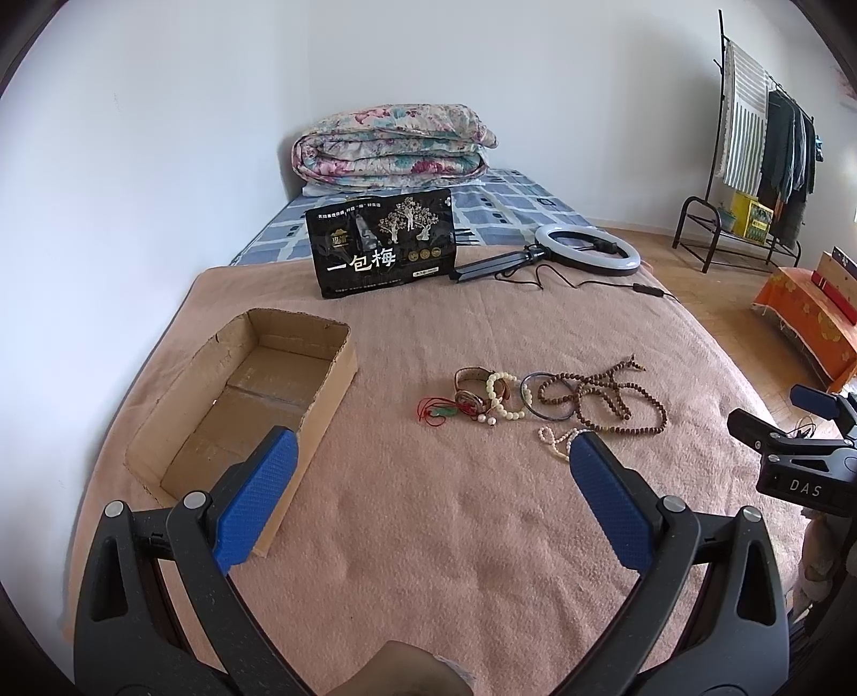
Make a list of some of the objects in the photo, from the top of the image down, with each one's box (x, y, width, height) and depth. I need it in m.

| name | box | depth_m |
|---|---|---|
| folded floral quilt | [292, 104, 205, 88] | 1.032 |
| black snack bag | [306, 188, 150, 110] | 0.495 |
| white ring light | [535, 224, 106, 51] | 0.586 |
| cardboard box | [125, 309, 232, 247] | 0.380 |
| brown bead necklace | [537, 355, 131, 80] | 0.357 |
| brown wristwatch | [454, 367, 55, 48] | 0.335 |
| white bead bracelet | [486, 372, 46, 49] | 0.329 |
| red string bracelet | [417, 397, 44, 30] | 0.347 |
| white bead bracelet | [537, 426, 47, 37] | 0.316 |

